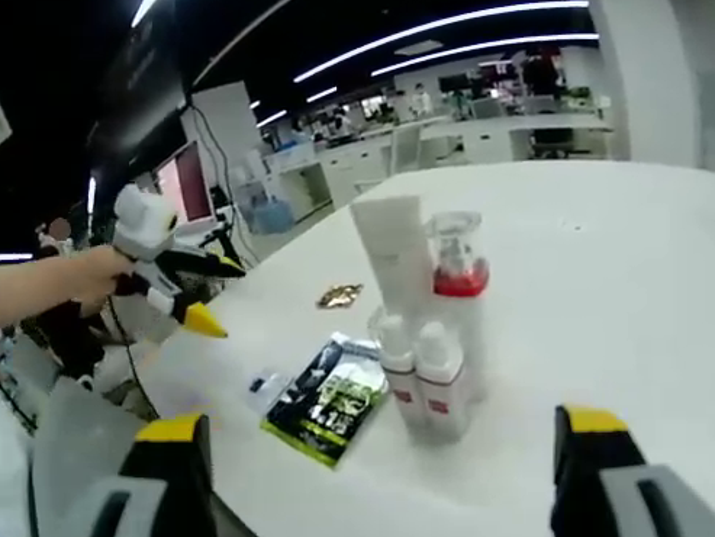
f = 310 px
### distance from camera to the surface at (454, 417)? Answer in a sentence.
The camera is 20.1 cm from the surface at (454, 417).

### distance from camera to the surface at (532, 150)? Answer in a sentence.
The camera is 244.8 cm from the surface at (532, 150).

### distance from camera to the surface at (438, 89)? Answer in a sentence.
The camera is 453.1 cm from the surface at (438, 89).

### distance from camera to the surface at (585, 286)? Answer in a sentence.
The camera is 31.1 cm from the surface at (585, 286).

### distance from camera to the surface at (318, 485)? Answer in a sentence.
The camera is 21.4 cm from the surface at (318, 485).

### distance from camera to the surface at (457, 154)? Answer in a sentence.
The camera is 365.6 cm from the surface at (457, 154).

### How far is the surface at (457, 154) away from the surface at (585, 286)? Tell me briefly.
Roughly 381.3 cm in a straight line.

